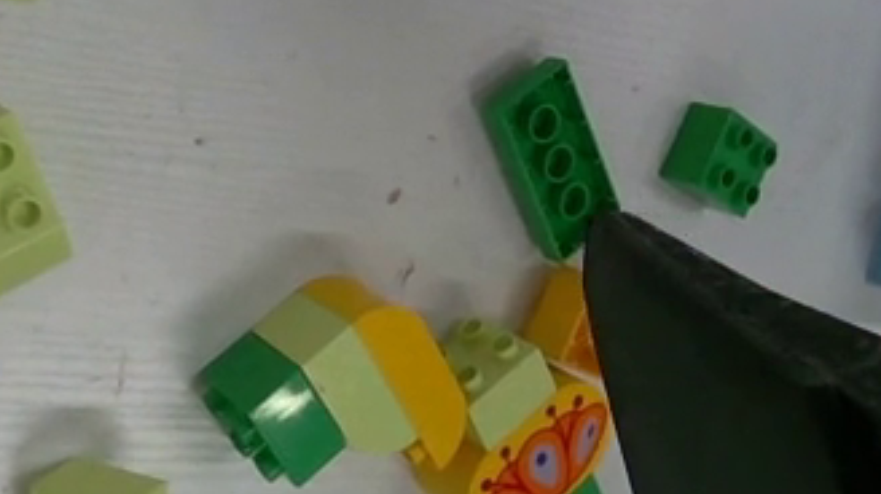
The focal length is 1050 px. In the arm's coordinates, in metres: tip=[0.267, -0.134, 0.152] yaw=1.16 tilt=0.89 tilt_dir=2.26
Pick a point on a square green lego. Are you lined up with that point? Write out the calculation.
Square green lego: pixel (718, 162)
Where the gripper would land if it went straight down: (35, 135)
Gap right in the image ≈ 0.247 m
Gap up in the image ≈ -0.028 m
Image right, in the arm's axes = (cos(yaw), sin(yaw)) = (cos(1.16), sin(1.16)) = (0.399, 0.917)
Image up, in the arm's axes = (-sin(yaw), cos(yaw)) = (-0.917, 0.399)
Move = gap right × image right + gap up × image up = 0.247 × (0.399, 0.917) + (-0.028) × (-0.917, 0.399) = (0.124, 0.215) m
New position = tip + move = (0.267, -0.134) + (0.124, 0.215) = (0.391, 0.081) m
Distance to move = √(0.124² + 0.215²) = 0.248 m
Lined up (within 0.02 m)? 0.248 ≥ 0.02, so no
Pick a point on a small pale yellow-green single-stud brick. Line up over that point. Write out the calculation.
Small pale yellow-green single-stud brick: pixel (302, 328)
Where the gripper would land if it went straight down: (35, 135)
Gap right in the image ≈ 0.076 m
Gap up in the image ≈ -0.063 m
Image right, in the arm's axes = (cos(yaw), sin(yaw)) = (cos(1.16), sin(1.16)) = (0.399, 0.917)
Image up, in the arm's axes = (-sin(yaw), cos(yaw)) = (-0.917, 0.399)
Move = gap right × image right + gap up × image up = 0.076 × (0.399, 0.917) + (-0.063) × (-0.917, 0.399) = (0.088, 0.045) m
New position = tip + move = (0.267, -0.134) + (0.088, 0.045) = (0.355, -0.089) m
Distance to move = √(0.088² + 0.045²) = 0.099 m
Lined up before moving (within 0.02 m)? 0.099 ≥ 0.02, so no
